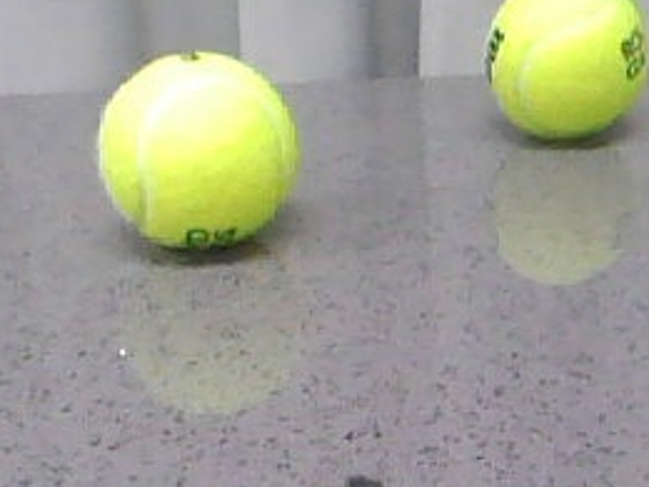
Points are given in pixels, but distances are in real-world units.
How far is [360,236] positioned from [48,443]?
160mm

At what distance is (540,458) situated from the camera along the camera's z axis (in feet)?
0.95

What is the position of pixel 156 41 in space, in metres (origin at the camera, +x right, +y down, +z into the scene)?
(-0.091, -0.109, 0.674)

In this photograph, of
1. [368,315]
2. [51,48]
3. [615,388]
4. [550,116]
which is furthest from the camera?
[51,48]

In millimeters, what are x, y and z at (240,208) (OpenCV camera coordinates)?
(-28, -12, 412)

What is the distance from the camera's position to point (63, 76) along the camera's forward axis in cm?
66.6

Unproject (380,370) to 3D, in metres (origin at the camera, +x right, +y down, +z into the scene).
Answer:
(0.016, 0.035, 0.337)

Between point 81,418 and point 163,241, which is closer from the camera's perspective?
point 81,418

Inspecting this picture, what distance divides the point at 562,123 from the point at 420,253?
0.12 meters

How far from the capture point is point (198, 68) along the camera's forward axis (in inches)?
16.16

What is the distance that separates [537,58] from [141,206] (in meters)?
0.18

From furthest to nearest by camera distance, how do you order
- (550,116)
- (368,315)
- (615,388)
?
(550,116) → (368,315) → (615,388)

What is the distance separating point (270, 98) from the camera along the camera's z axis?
0.42 metres

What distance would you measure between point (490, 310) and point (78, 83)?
1.197 ft

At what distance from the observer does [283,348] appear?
0.35 meters

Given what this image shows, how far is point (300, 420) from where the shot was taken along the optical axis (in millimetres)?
314

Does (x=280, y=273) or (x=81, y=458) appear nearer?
(x=81, y=458)

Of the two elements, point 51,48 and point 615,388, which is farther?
point 51,48

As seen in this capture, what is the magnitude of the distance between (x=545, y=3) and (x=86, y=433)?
0.932 feet

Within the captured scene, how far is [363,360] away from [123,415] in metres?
0.07

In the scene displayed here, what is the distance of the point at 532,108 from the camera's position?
510mm

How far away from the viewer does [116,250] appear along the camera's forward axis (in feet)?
1.44

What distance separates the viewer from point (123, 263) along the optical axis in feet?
1.39
